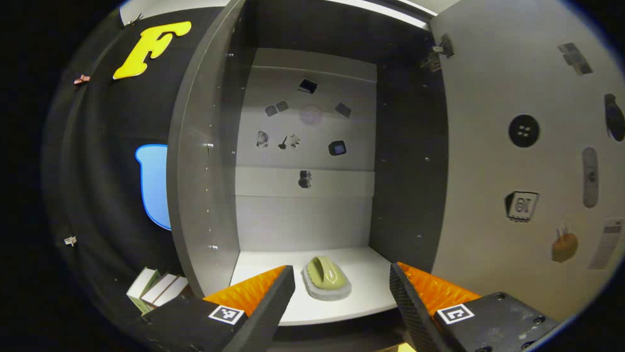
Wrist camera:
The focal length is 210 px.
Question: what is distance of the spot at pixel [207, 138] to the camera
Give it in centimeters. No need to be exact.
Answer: around 25 cm

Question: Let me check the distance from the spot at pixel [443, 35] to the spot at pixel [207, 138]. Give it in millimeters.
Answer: around 449 mm

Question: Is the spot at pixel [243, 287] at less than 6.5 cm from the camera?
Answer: no

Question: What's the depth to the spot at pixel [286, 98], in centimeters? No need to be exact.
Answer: around 49 cm

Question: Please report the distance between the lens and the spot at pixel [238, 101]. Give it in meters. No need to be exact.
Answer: around 0.42 m

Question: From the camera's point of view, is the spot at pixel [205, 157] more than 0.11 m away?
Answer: yes

